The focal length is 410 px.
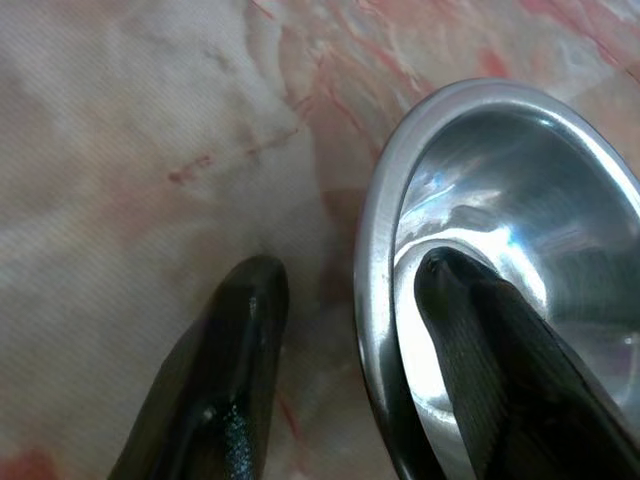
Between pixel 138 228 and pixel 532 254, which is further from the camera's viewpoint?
pixel 532 254

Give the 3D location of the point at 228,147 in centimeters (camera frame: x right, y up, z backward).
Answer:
(-2.7, 2.6, -11.6)

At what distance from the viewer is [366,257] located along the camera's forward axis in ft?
0.253

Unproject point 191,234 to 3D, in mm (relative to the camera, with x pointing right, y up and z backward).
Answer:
(-33, 1, -104)

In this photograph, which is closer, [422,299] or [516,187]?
[422,299]

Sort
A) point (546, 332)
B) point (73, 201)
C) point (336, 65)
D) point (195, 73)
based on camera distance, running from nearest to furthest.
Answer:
1. point (546, 332)
2. point (73, 201)
3. point (195, 73)
4. point (336, 65)

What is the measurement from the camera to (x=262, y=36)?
133 millimetres

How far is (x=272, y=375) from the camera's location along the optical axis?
0.086 meters

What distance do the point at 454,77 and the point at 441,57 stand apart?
0.034 feet

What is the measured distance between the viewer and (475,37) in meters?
0.187

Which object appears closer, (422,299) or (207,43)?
(422,299)

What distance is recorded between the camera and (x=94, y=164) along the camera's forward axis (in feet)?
0.326

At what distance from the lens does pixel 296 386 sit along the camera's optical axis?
10.1 centimetres

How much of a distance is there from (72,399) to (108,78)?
80mm

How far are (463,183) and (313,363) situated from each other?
0.078 m

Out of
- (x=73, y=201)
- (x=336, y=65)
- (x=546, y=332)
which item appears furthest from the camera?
(x=336, y=65)

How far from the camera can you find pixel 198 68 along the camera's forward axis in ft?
0.391

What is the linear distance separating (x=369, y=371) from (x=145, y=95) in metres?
0.093

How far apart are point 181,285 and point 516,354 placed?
7.4cm

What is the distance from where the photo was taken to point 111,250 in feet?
0.310

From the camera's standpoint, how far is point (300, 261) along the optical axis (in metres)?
0.114

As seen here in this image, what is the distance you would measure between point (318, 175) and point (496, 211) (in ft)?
0.221

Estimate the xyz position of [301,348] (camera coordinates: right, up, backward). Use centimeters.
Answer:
(-0.5, -2.9, -10.5)
